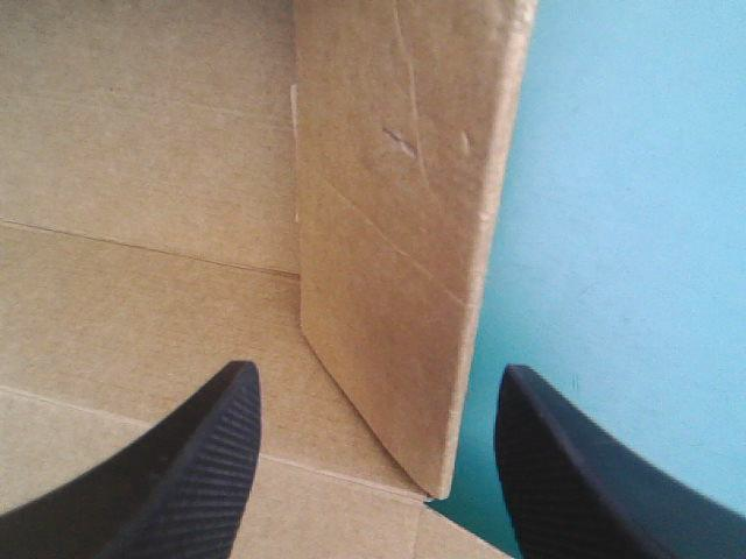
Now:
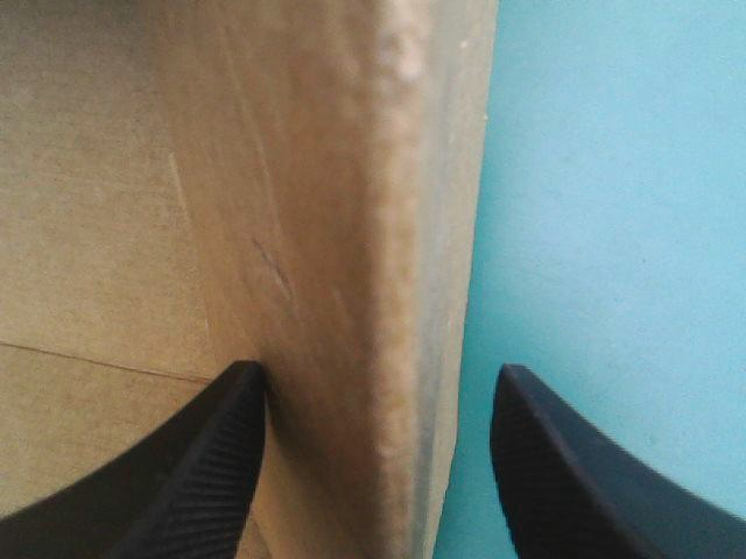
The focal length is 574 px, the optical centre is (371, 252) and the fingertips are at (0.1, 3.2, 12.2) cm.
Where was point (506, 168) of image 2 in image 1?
[531, 117]
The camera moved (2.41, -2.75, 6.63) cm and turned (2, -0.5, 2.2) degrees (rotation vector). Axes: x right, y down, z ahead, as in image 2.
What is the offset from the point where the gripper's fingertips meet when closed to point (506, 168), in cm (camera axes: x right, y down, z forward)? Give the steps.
Same point in image 1: (531, 117)
Lens distortion: small
Without the rotation = (531, 117) rotated by (-2, 0.5, -2.2) degrees = (530, 132)
Shift in y = 132 - 168 = -36 px
Pixels from centre = 132 - 252 = -120 px
Depth = (focal length * move down - pixels from centre * move ahead) / shift = (574 * (-2.75) - (-120) * 6.63) / (-36) = (-1578.5 - (-795.6)) / (-36) = -782.9 / (-36) = 21.7 cm
Right of the camera = (x - centre x) * depth / focal length = (506 - 371) * 21.7 / 574 = 5.1 cm
Down from the camera = (y - centre y) * depth / focal length = (168 - 252) * 21.7 / 574 = -3.2 cm
Offset = (right, down, depth) - fingertips = (5.1, -3.2, 21.7) - (0.1, 3.2, 12.2) = (5.0, -6.4, 9.5) cm
Between the fingers? no
